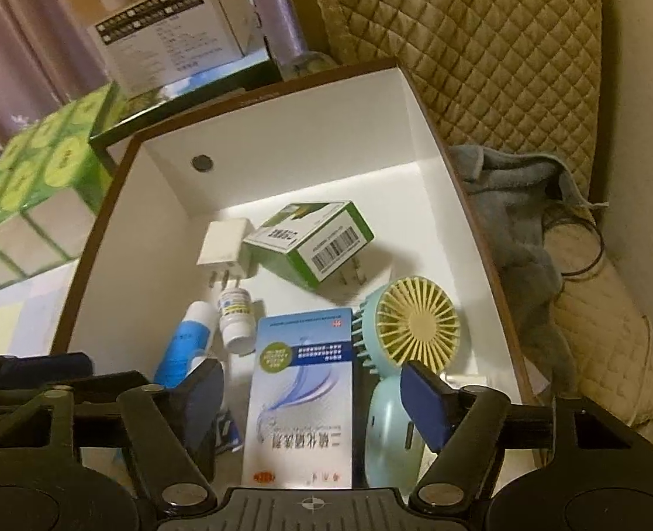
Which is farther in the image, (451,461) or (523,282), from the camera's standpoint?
(523,282)

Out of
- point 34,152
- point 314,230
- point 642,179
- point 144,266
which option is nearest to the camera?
point 314,230

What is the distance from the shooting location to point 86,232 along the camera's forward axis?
1.459 feet

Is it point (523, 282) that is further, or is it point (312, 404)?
point (523, 282)

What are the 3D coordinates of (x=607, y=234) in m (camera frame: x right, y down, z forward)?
(0.568, -0.062, 0.756)

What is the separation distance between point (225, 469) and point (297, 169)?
0.272 meters

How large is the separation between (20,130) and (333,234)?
1.710 meters

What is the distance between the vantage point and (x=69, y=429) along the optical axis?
0.068 m

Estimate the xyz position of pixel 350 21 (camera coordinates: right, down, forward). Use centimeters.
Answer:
(3.2, -30.6, 49.1)

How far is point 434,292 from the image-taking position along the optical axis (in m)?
0.270

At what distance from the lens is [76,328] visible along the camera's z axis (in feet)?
0.804

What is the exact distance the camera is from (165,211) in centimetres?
39.5

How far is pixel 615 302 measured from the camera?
59.4 centimetres

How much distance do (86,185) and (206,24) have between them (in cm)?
20.9

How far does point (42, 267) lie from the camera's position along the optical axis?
1.543 ft

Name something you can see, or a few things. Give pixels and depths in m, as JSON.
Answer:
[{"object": "fan", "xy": [407, 332], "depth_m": 0.250}]

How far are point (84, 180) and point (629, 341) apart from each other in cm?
76.2

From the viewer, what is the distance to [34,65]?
1.193 m
